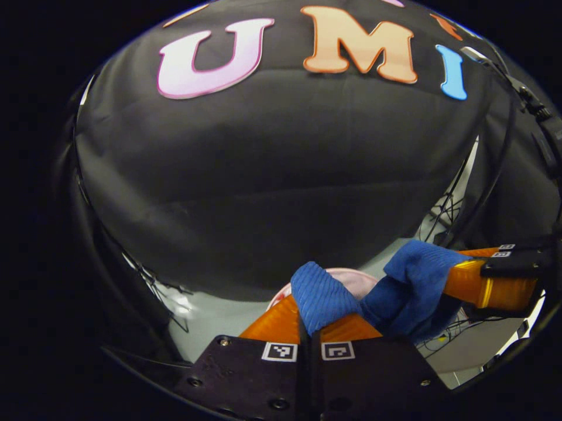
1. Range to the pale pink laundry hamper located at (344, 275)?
44.5 cm
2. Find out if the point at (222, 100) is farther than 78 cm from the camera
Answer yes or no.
No
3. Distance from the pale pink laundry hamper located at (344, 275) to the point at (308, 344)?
41.9 cm
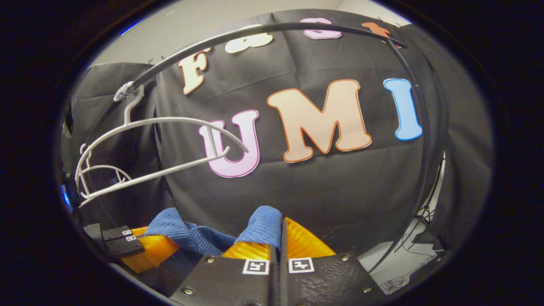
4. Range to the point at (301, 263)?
5.9 cm
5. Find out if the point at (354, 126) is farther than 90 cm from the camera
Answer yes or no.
No
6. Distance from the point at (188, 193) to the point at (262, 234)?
80.2 cm
